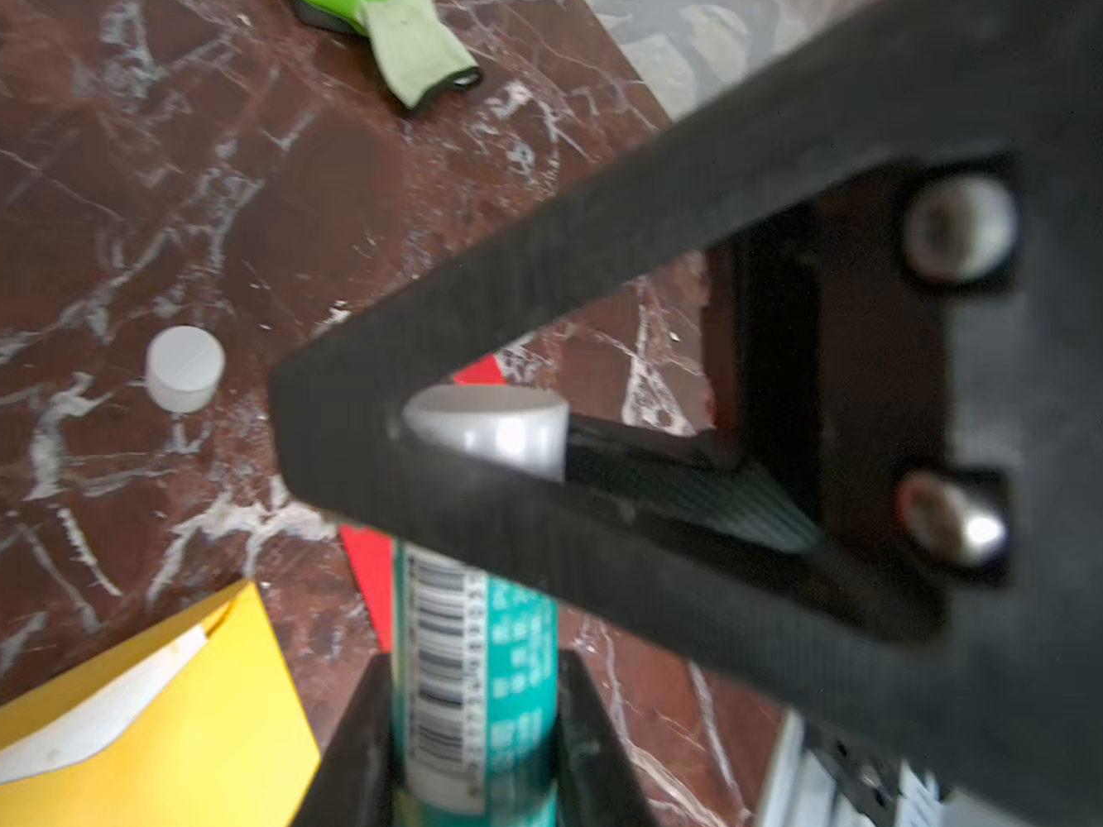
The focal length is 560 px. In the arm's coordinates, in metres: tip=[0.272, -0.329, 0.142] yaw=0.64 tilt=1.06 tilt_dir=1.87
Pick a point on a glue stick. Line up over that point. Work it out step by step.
Glue stick: pixel (472, 647)
Where the gripper would land: (477, 681)
Gap right in the image ≈ -0.019 m
Gap up in the image ≈ 0.003 m
Image right, in the arm's axes = (cos(yaw), sin(yaw)) = (cos(0.64), sin(0.64)) = (0.802, 0.597)
Image up, in the arm's axes = (-sin(yaw), cos(yaw)) = (-0.597, 0.802)
Move = gap right × image right + gap up × image up = -0.019 × (0.802, 0.597) + 0.003 × (-0.597, 0.802) = (-0.017, -0.009) m
New position = tip + move = (0.272, -0.329) + (-0.017, -0.009) = (0.255, -0.338) m
Distance to move = √((-0.017)² + (-0.009)²) = 0.019 m
Lined up before the move (within 0.02 m)? 0.019 < 0.02, so yes
